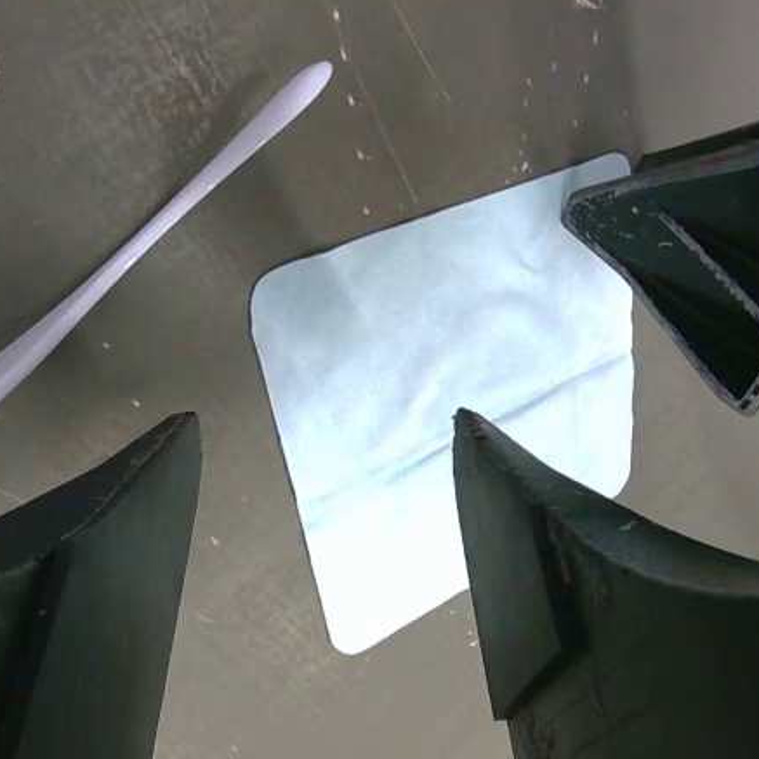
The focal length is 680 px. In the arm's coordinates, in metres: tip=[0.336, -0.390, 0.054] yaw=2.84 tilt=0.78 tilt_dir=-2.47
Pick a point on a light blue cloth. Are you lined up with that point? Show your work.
Light blue cloth: at (475, 306)
Spot straight below the gripper: (259, 386)
Error right in the image ≈ 0.072 m
Error up in the image ≈ 0.015 m
Image right, in the arm's axes = (cos(yaw), sin(yaw)) = (cos(2.84), sin(2.84)) = (-0.955, 0.297)
Image up, in the arm's axes = (-sin(yaw), cos(yaw)) = (-0.297, -0.955)
Move = error right × image right + error up × image up = 0.072 × (-0.955, 0.297) + 0.015 × (-0.297, -0.955) = (-0.073, 0.007) m
New position = tip + move = (0.336, -0.390) + (-0.073, 0.007) = (0.263, -0.383) m
Length of the move = √((-0.073)² + 0.007²) = 0.073 m
Lined up (within 0.02 m)? 0.073 ≥ 0.02, so no
